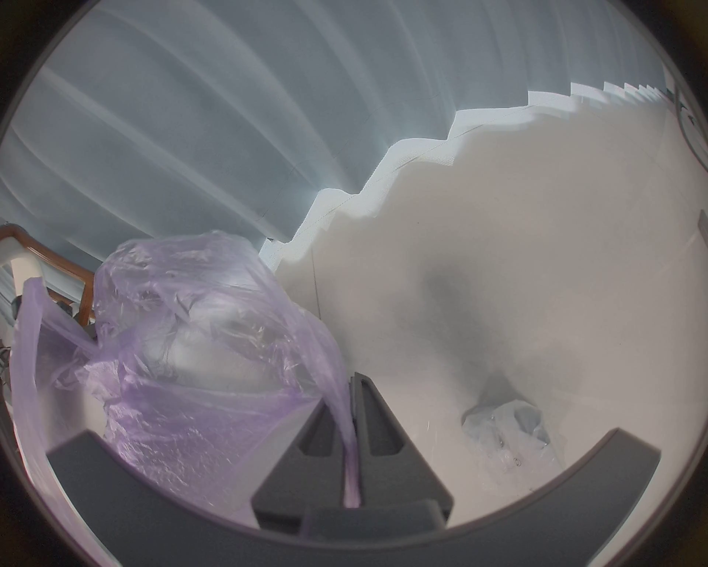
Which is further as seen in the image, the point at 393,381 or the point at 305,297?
the point at 305,297

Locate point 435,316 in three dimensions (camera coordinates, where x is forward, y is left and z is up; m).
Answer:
(0.233, -0.106, -0.042)

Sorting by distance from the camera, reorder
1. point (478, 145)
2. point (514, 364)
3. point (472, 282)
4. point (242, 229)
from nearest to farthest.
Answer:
point (514, 364), point (472, 282), point (478, 145), point (242, 229)

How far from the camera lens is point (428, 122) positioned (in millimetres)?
298

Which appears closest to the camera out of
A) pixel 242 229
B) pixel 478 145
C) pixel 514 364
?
pixel 514 364

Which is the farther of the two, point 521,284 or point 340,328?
point 340,328

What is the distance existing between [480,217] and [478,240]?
44 mm

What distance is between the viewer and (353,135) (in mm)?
307

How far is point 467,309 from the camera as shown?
21.5 cm

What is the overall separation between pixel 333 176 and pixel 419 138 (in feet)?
0.688

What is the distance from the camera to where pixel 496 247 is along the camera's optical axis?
0.221m

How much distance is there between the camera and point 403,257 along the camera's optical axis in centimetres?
29.4

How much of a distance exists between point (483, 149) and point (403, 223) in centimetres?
24.0

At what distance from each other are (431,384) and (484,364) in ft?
0.214

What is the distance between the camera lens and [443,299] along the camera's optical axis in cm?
23.6

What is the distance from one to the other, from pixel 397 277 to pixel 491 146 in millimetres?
338

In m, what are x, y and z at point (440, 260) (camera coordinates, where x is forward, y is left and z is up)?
(0.260, -0.124, 0.033)

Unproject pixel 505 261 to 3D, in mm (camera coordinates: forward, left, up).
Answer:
(208, -196, 28)

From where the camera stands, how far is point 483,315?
0.201 m

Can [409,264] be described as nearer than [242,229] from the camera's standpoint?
Yes

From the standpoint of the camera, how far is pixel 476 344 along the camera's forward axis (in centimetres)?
19.3

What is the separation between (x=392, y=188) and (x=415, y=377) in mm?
352

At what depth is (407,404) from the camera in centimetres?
20.6
